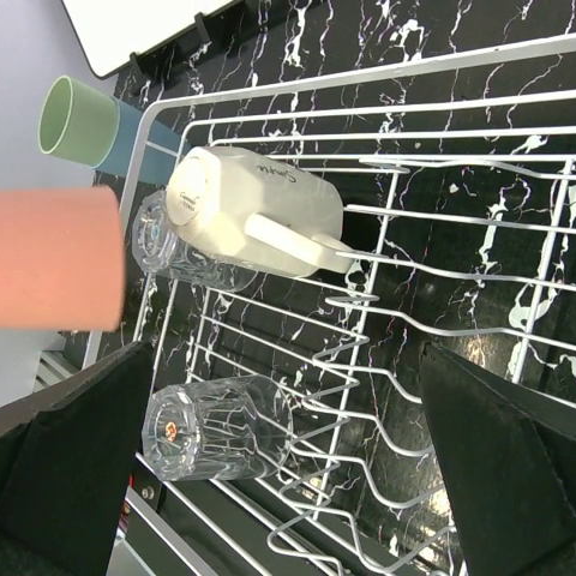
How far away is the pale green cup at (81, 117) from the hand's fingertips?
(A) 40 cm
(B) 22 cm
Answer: (A)
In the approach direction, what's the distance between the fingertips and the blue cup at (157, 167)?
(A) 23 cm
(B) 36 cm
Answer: (B)
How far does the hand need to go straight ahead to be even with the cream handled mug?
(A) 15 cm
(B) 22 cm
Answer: (A)
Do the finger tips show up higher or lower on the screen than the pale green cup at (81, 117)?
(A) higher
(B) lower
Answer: (B)
